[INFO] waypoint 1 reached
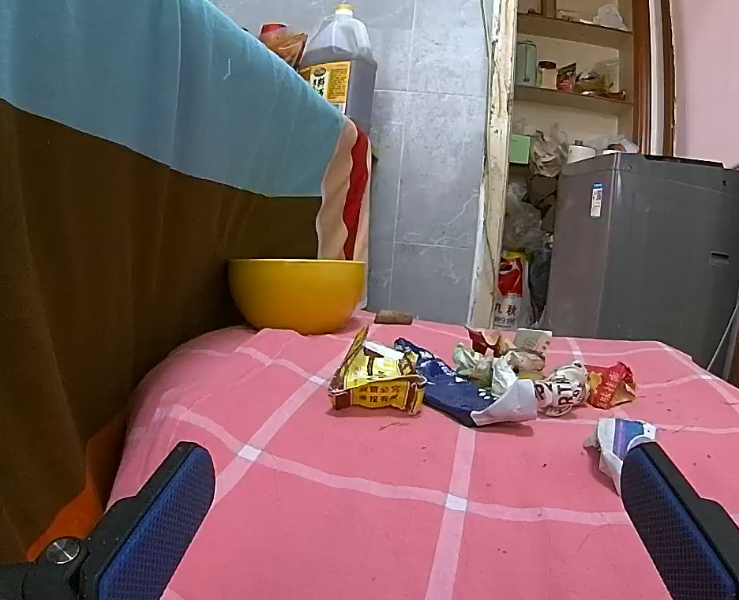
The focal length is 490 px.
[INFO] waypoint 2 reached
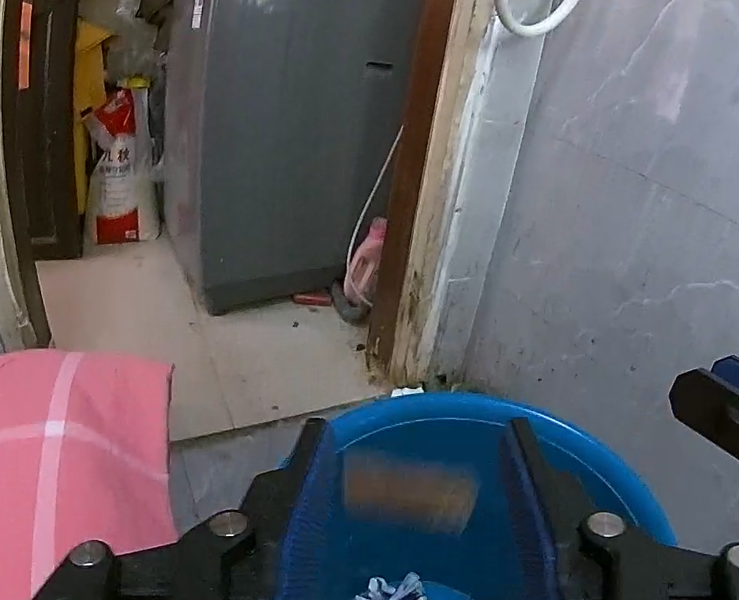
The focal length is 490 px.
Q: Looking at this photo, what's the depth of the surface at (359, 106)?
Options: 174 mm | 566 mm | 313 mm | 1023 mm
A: 1023 mm
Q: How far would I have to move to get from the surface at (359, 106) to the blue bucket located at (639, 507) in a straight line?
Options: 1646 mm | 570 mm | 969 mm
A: 969 mm
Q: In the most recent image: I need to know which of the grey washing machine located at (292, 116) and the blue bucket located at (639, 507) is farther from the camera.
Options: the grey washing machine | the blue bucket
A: the grey washing machine
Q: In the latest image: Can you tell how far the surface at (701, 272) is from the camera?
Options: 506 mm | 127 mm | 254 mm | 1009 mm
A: 506 mm
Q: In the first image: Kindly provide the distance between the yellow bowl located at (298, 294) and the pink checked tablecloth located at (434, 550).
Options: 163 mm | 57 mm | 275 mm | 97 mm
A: 275 mm
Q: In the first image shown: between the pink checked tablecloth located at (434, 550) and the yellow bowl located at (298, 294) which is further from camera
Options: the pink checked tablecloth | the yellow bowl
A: the yellow bowl
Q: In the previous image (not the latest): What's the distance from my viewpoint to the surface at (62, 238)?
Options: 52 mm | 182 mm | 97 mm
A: 182 mm
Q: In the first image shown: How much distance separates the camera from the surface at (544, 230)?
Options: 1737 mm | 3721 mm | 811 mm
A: 1737 mm
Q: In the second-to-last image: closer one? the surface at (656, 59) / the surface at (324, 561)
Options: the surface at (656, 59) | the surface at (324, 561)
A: the surface at (324, 561)
